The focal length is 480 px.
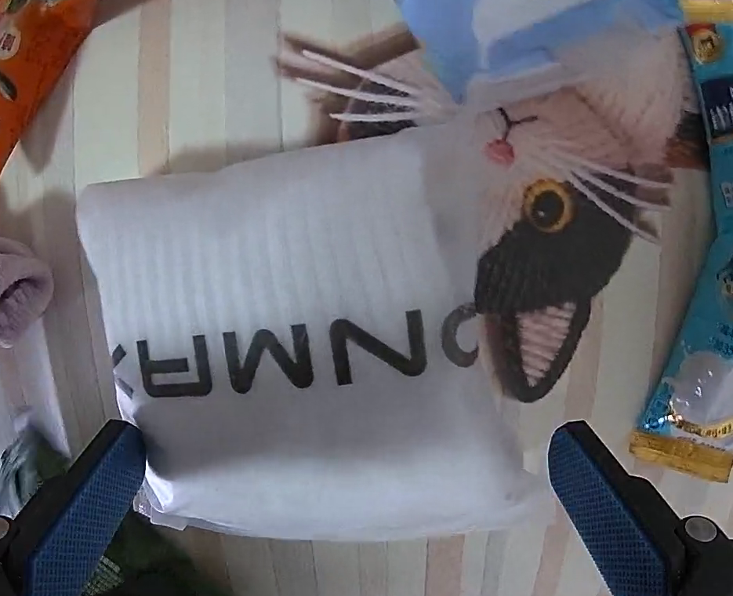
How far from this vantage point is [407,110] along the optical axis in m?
0.125

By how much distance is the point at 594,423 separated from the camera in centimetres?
14.3

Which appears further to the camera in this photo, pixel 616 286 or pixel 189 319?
pixel 616 286

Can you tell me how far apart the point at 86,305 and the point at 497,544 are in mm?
165

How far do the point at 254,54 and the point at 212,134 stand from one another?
27mm

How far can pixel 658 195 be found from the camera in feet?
0.414

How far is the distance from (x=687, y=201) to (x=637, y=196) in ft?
0.066

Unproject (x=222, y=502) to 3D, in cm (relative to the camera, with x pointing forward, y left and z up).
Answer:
(10.4, 3.4, -4.9)

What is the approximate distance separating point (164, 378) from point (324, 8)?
10.9 cm

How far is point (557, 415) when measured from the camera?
0.142 meters

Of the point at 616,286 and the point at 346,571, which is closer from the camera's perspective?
the point at 616,286

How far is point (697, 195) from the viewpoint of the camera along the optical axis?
0.125 meters

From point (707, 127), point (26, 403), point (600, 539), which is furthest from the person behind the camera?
point (26, 403)

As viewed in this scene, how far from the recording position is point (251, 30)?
123mm

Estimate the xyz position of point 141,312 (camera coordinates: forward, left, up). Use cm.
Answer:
(10.1, 5.1, -0.4)

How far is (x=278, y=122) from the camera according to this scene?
128 millimetres

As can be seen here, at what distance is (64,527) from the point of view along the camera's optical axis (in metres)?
0.066

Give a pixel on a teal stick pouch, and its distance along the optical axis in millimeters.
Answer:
(726, 240), 122 millimeters
